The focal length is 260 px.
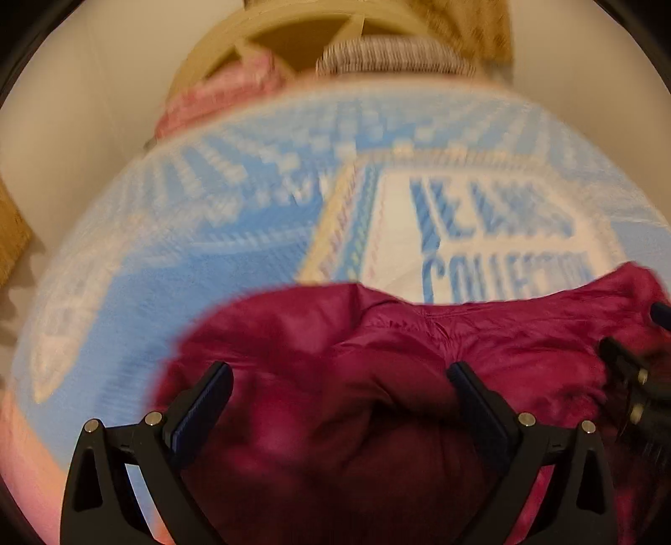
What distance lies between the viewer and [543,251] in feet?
0.528

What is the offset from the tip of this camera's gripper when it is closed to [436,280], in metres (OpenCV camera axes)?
(0.065, -0.040, 0.032)

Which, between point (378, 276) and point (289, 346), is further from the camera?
point (378, 276)

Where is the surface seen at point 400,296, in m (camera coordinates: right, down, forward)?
(0.039, 0.005, 0.160)

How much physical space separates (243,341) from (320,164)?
0.749ft

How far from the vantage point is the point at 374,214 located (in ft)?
0.680

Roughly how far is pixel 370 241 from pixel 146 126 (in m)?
1.873

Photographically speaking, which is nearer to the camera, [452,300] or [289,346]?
[289,346]

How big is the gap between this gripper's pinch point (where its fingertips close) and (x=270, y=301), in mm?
46

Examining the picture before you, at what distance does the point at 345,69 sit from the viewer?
732 mm

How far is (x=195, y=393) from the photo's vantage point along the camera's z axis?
0.076m

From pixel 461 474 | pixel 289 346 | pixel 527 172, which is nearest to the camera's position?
pixel 461 474

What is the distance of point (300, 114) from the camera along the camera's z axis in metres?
0.435

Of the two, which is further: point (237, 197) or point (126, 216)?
point (126, 216)

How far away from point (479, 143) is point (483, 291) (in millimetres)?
258

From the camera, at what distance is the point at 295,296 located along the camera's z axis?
5.27 inches

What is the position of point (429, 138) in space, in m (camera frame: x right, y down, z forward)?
(0.123, -0.202, 0.289)

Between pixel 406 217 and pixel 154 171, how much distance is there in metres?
0.597

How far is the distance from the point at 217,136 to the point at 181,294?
481mm

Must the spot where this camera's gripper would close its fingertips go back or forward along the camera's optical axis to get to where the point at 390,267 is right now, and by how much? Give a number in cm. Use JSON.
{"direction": "forward", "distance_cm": 4.3}

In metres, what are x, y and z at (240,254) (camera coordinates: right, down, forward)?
(-0.081, -0.029, 0.204)

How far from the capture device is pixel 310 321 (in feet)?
0.407

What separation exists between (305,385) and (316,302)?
0.134ft

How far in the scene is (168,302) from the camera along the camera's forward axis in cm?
18.4

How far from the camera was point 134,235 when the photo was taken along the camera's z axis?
277 mm

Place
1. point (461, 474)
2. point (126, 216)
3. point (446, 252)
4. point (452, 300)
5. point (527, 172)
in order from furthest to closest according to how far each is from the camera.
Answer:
1. point (126, 216)
2. point (527, 172)
3. point (446, 252)
4. point (452, 300)
5. point (461, 474)

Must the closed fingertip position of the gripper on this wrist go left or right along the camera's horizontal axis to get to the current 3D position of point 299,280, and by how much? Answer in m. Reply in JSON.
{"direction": "left", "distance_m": 0.027}
